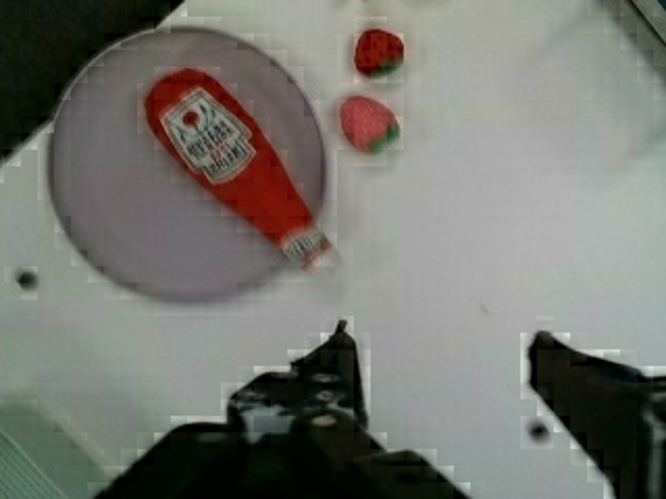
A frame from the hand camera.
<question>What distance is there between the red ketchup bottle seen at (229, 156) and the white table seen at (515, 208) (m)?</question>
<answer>Approximately 0.269 m.</answer>
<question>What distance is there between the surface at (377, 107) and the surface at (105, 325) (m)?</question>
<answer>Approximately 0.319 m.</answer>
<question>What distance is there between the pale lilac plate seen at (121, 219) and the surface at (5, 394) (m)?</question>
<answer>Approximately 0.189 m.</answer>
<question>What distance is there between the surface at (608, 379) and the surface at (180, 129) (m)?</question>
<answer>Approximately 0.463 m.</answer>
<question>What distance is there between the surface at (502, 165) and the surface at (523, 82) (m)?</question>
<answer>Approximately 0.080 m.</answer>
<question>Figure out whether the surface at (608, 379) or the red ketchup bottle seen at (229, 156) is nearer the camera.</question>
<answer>The surface at (608, 379).</answer>
